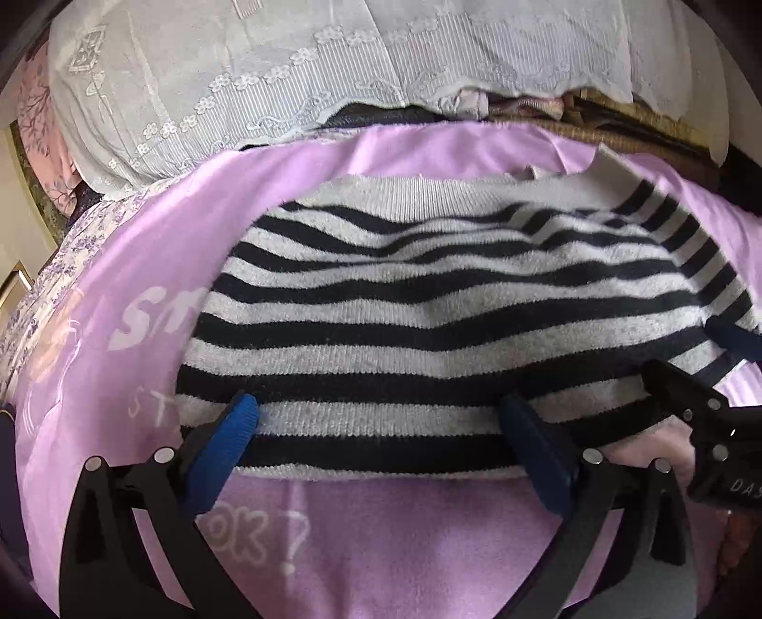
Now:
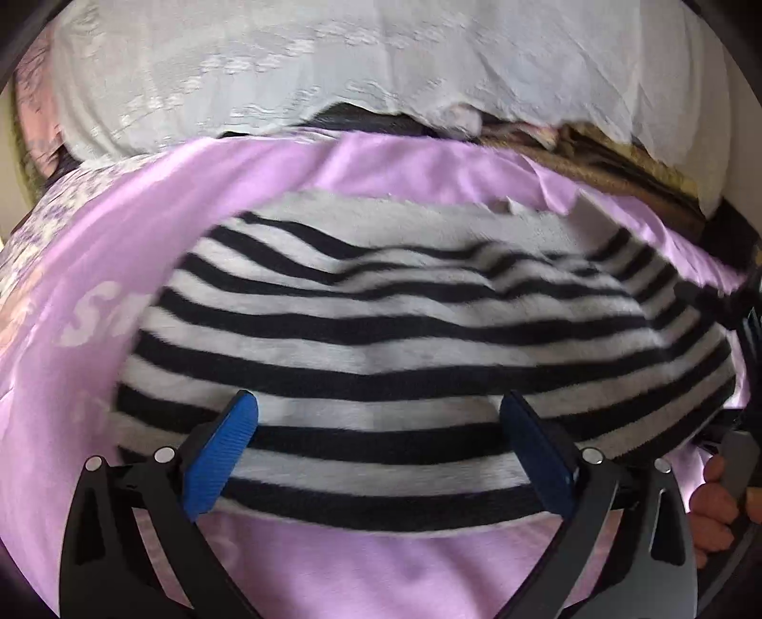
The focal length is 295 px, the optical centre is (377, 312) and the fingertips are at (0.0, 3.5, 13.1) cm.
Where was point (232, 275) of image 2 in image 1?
[284, 258]
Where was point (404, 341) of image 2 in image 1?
[460, 292]
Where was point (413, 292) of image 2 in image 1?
[460, 252]
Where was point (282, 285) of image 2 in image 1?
[334, 261]
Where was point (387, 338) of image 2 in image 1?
[443, 292]
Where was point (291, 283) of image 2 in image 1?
[343, 259]
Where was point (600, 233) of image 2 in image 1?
[622, 186]
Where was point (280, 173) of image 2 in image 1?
[310, 170]
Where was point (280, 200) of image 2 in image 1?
[319, 189]
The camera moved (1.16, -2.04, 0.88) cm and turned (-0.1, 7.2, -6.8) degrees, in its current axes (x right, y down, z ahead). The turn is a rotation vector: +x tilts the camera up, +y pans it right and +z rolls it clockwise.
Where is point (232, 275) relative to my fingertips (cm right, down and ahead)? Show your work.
Same point in image 1: (284, 258)
Lens distortion: small
Corrected for the turn = (284, 258) rotated by (0.1, -7.2, 6.8) degrees = (249, 241)
Shift in y = 241 − 275 = -34 px
Pixels from centre = 241 − 312 = -71 px
Depth = (focal length × move down − pixels from centre × move ahead) ÷ shift = (295 × (-2.04) − (-71) × 0.88) ÷ (-34) = (-601.8 − (-62.48)) ÷ (-34) = -539.32 ÷ (-34) = 15.9 cm
Right of the camera ≈ -8.6 cm
Down from the camera ≈ -2.2 cm
From the fingertips = (right, down, depth) − fingertips = (-8.6, -2.2, 15.9) − (0.0, 3.5, 13.1) = (-8.6, -5.7, 2.8) cm
Between the fingers? no
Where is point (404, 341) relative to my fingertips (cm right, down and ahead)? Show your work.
Same point in image 1: (460, 292)
Lens distortion: small
Corrected for the turn = (460, 292) rotated by (0.1, -7.2, 6.8) degrees = (423, 300)
Shift in y = 300 − 341 = -41 px
Pixels from centre = 300 − 312 = -12 px
Depth = (focal length × move down − pixels from centre × move ahead) ÷ shift = (295 × (-2.04) − (-12) × 0.88) ÷ (-41) = (-601.8 − (-10.56)) ÷ (-41) = -591.24 ÷ (-41) = 14.4 cm
Right of the camera = (x − centre x) × depth ÷ focal length = (404 − 377) × 14.4 ÷ 295 = 1.3 cm
Down from the camera = (y − centre y) × depth ÷ focal length = (341 − 312) × 14.4 ÷ 295 = 1.4 cm
From the fingertips = (right, down, depth) − fingertips = (1.3, 1.4, 14.4) − (0.0, 3.5, 13.1) = (1.3, -2.1, 1.3) cm
Between the fingers? no
